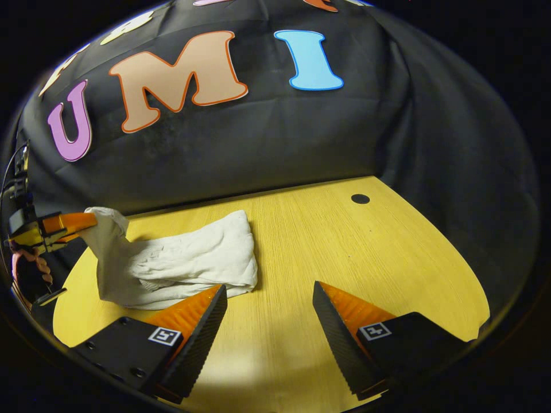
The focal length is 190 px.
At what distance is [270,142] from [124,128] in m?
0.420

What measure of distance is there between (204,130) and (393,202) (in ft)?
1.877

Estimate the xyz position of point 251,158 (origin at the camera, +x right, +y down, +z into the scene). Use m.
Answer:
(-0.064, -0.151, 0.486)

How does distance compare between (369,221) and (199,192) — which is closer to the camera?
(369,221)

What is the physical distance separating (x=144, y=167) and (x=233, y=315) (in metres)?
0.489

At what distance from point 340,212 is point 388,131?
0.389 m

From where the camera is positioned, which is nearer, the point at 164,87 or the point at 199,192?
the point at 164,87

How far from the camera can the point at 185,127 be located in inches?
15.55

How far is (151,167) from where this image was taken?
435mm

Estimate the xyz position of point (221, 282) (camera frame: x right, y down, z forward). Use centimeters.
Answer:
(-9.1, 14.7, 28.1)

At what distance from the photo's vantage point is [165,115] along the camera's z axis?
0.355m

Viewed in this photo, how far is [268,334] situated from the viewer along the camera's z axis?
0.213 m

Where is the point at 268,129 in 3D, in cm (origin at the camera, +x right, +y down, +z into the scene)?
(-1.5, -22.9, 44.8)

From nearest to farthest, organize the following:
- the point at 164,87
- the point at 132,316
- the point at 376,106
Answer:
the point at 132,316
the point at 164,87
the point at 376,106

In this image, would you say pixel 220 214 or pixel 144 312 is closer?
pixel 144 312

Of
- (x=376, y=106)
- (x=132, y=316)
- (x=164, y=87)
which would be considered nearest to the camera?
(x=132, y=316)

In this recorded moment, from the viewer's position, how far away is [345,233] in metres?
0.392

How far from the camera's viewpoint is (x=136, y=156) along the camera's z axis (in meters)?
0.398

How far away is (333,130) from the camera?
1.555 ft

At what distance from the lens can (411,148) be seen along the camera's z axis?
0.539 m

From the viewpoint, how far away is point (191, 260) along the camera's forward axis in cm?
32.1

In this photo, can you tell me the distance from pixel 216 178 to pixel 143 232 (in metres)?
0.296

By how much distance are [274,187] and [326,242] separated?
0.271 meters
